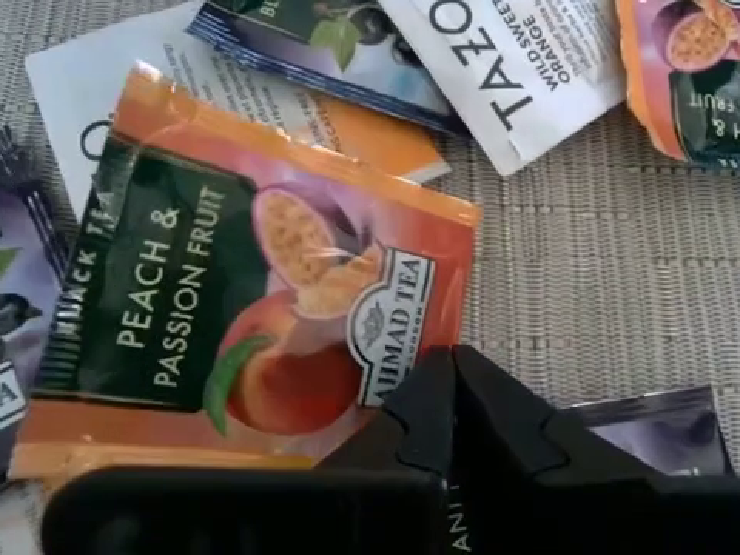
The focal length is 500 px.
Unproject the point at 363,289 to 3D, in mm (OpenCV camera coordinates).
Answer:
(-1, 2, 96)

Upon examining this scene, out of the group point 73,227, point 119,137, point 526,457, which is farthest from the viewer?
point 73,227

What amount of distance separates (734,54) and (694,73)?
0.56 inches

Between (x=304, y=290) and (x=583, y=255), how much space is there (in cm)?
6.8

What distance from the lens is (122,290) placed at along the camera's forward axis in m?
0.08

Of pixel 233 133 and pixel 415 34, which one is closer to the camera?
pixel 233 133

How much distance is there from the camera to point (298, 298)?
91 millimetres

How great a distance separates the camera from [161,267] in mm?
82

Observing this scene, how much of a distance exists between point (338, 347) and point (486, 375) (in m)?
0.03

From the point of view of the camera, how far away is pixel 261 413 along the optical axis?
0.288ft

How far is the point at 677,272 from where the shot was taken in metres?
0.12

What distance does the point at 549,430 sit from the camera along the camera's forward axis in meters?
0.07

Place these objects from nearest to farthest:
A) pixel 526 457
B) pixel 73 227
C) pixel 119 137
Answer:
pixel 526 457
pixel 119 137
pixel 73 227

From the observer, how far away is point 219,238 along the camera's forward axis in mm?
86

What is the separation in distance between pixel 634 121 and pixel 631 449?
0.08m

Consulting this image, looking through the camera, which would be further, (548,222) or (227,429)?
(548,222)

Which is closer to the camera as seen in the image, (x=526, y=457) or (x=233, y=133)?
(x=526, y=457)

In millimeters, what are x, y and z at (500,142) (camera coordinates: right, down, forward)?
(29, -30, 112)

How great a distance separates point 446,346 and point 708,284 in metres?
0.07

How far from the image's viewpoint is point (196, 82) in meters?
0.12

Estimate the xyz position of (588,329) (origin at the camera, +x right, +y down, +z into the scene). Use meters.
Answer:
(0.050, 0.012, 0.113)

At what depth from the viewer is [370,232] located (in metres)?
0.10

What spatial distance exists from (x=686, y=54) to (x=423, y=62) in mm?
65
